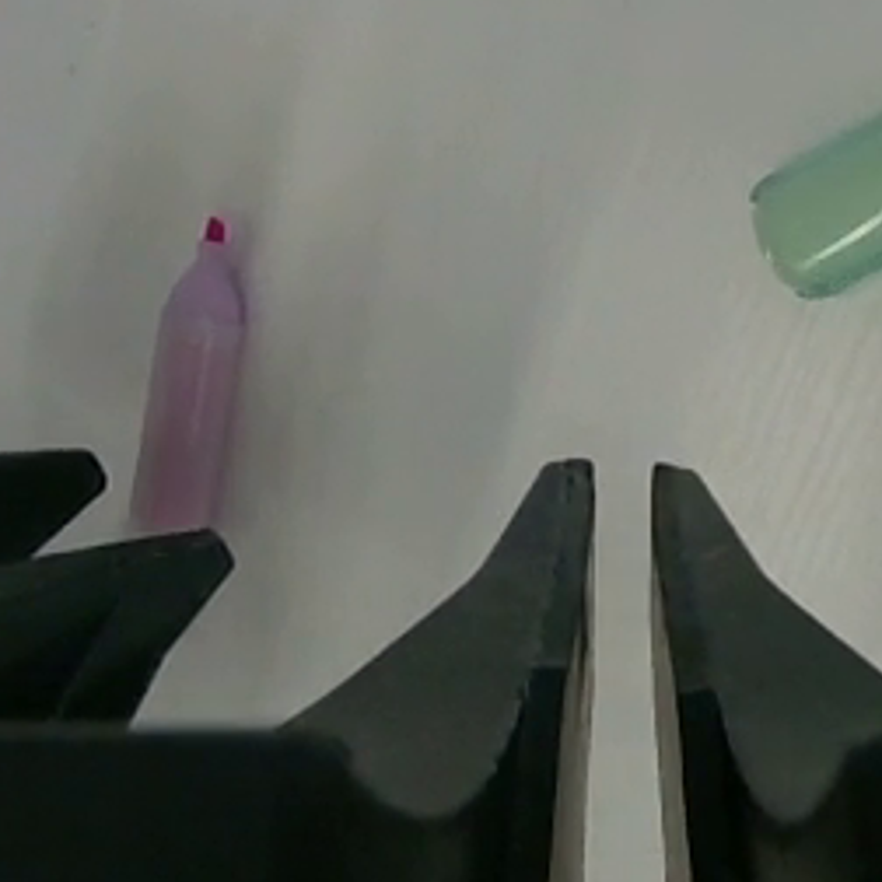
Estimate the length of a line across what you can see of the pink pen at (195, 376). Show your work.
Physical span ≈ 2.5 cm
Opposite edges: (150, 369), (240, 383)
Apparent span = √((240 - 150)² + (383 - 369)²) = 91 px
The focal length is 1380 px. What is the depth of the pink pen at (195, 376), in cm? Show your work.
Depth = focal length × physical span / apparent span = 1380 × 2.5 / 91 = 37.9 cm
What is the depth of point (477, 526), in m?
0.323
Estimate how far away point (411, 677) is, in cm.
8.7
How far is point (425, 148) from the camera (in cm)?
32.8
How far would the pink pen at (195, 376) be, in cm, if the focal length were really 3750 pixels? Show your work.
Depth = focal length × physical span / apparent span = 3750 × 2.5 / 91 = 103.0 cm
